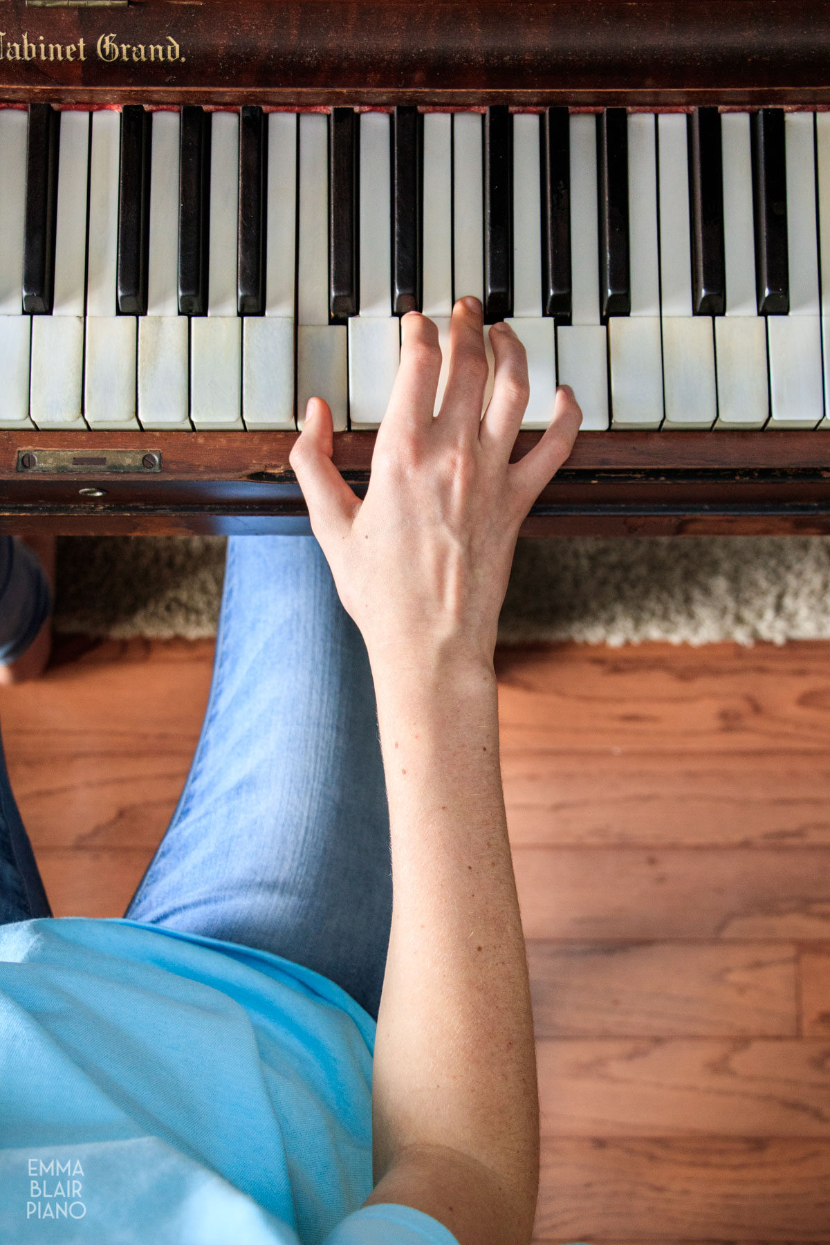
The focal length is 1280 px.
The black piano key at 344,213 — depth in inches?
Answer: 22.7
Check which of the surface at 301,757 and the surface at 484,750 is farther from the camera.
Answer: surface at 301,757
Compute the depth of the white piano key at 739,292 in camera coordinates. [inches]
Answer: 22.9
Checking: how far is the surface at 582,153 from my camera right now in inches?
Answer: 23.0
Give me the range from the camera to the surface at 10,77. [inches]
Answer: 22.0
